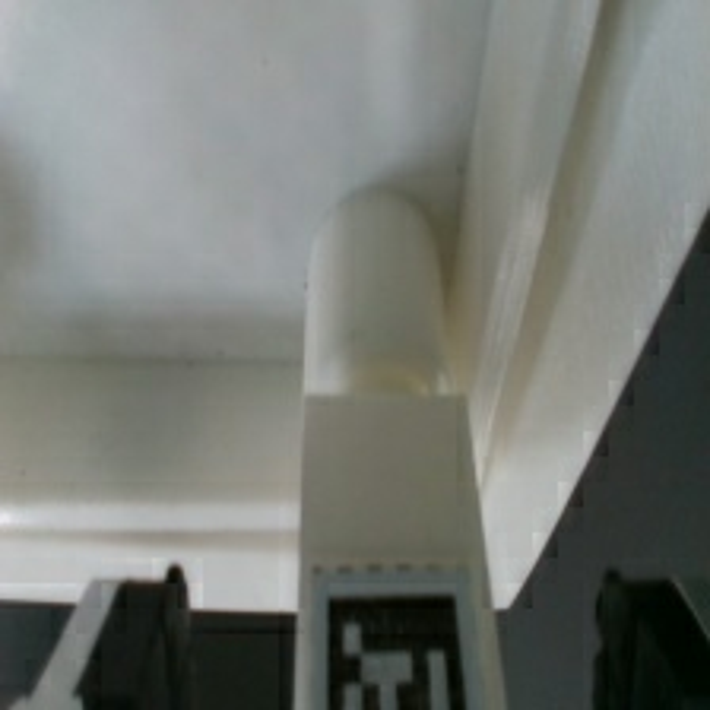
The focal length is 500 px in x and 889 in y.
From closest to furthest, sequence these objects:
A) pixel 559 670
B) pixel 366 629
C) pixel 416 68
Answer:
1. pixel 366 629
2. pixel 416 68
3. pixel 559 670

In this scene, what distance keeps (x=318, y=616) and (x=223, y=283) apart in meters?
0.06

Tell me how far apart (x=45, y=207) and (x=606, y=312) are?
11.3 centimetres

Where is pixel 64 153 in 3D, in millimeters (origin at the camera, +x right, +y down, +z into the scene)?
(-58, -22, 100)

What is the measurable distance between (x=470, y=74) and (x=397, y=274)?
0.03 metres

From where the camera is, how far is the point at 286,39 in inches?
3.56

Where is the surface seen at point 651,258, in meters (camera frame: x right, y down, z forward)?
(0.051, -0.009, 0.089)

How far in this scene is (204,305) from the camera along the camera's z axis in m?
0.12

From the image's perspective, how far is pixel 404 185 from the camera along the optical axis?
105 mm

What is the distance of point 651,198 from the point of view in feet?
0.27

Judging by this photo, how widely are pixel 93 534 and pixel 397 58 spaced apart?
8.8cm

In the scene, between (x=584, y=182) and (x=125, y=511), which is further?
(x=125, y=511)

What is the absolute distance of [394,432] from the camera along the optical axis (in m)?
0.08

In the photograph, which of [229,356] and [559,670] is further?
[559,670]

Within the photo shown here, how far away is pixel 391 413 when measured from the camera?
0.274 ft

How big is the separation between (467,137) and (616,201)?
29mm

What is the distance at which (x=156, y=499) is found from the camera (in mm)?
111

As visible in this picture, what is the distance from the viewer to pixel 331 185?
10.4cm

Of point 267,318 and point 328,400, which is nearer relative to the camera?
point 328,400

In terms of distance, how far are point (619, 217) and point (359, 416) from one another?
0.05 m

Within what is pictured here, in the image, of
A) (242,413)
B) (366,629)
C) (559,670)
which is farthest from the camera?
(559,670)

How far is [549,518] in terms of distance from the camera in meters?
0.13

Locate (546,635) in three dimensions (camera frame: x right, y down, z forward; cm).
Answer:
(8.5, 7.3, 22.8)
